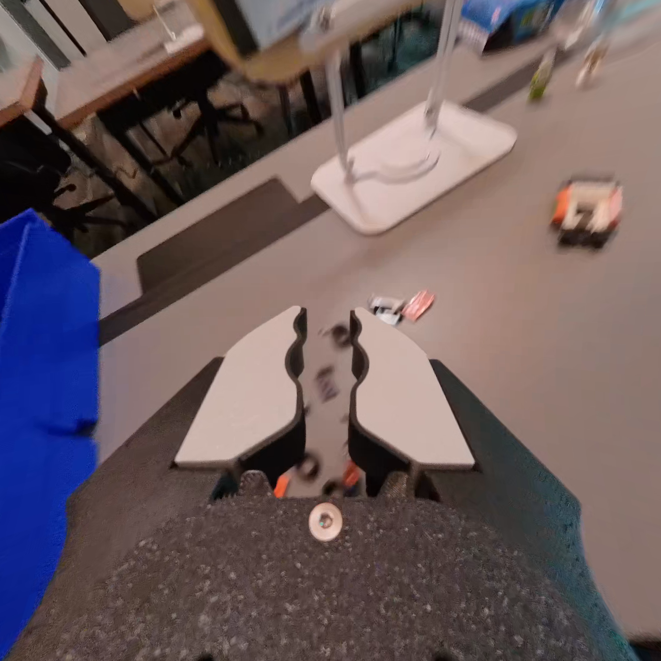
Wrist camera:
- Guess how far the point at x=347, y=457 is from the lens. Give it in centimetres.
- That's 22.3 centimetres.
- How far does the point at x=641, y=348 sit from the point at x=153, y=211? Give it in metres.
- Estimated: 2.316 metres.
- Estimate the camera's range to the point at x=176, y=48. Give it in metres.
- Roughly 1.066 metres.
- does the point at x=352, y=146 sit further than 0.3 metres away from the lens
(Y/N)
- Y
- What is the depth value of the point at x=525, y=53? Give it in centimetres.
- Close to 41.6 centimetres.
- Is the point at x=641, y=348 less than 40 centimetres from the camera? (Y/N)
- Y
